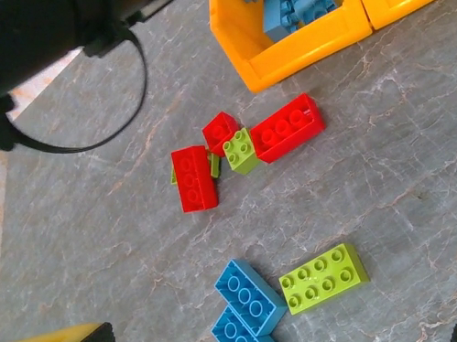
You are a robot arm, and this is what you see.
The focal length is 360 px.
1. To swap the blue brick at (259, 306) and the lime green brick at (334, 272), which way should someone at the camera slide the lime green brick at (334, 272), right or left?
Left.
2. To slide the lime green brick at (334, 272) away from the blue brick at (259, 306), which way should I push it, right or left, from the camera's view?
Right.
